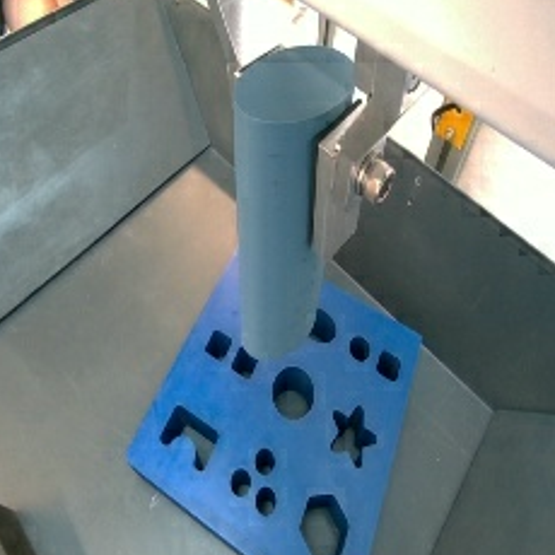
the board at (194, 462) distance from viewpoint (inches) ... 14.0
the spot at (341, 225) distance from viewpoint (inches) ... 4.9
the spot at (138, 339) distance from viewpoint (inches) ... 18.0
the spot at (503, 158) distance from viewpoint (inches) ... 23.8
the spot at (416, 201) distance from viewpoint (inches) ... 16.0
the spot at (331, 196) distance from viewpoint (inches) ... 4.5
